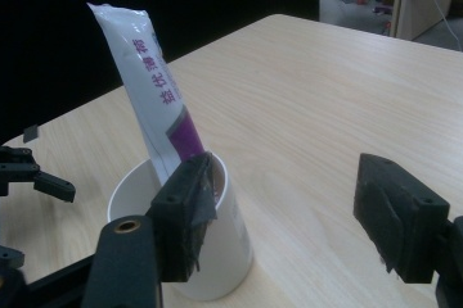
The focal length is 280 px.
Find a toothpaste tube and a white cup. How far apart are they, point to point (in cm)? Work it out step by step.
Toothpaste tube: at (170, 134), depth ≈ 16.8 cm
White cup: at (226, 248), depth ≈ 18.3 cm
Gap across the image ≈ 8.1 cm
Depth gap = 18.3 − 16.8 = 1.5 cm
Straight-line distance = √(gap across the image² + depth gap²) = √(8.1² + 1.5²) = 8.2 cm
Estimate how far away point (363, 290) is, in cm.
20.1
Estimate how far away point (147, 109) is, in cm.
16.2
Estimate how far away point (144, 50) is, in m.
0.157
